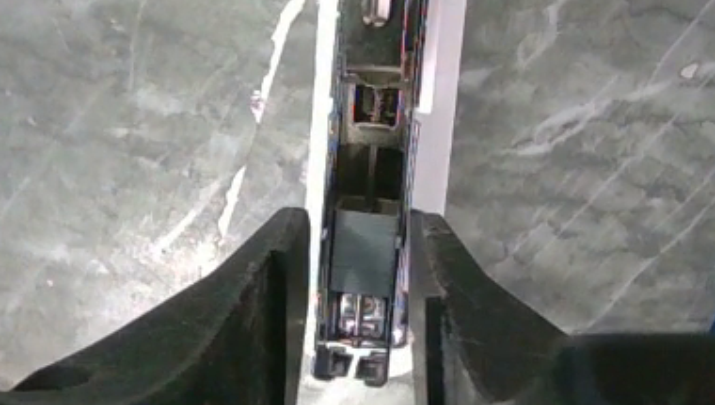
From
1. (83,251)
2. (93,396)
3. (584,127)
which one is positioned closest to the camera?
(93,396)

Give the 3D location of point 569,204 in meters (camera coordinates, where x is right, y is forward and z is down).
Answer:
(0.046, 0.177, 0.000)

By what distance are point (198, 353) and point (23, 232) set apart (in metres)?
0.128

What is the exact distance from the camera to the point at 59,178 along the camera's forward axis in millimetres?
193

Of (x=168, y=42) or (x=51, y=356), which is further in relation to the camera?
(x=51, y=356)

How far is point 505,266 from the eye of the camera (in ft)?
0.601

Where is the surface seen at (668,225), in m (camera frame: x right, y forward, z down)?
(0.068, 0.176, 0.005)

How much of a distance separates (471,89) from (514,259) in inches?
1.54

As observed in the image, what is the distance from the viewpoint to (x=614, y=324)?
0.600 feet

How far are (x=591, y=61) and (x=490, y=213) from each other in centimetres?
4.0

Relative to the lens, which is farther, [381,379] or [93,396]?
[381,379]

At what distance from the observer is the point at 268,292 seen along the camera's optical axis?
4.83 inches

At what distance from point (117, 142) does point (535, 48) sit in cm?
9.6

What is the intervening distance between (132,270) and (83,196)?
0.021m

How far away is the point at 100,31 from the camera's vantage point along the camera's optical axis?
182 millimetres

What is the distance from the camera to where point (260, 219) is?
18.8 centimetres

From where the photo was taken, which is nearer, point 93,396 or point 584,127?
point 93,396

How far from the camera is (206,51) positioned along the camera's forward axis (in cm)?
18.0

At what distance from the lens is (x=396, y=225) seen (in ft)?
0.505

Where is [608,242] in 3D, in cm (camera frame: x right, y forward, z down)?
(5.5, 17.8, 0.9)

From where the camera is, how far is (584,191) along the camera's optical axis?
0.176 m

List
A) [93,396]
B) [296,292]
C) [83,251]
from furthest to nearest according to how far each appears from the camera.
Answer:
[83,251], [296,292], [93,396]

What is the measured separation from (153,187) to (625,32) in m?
0.110
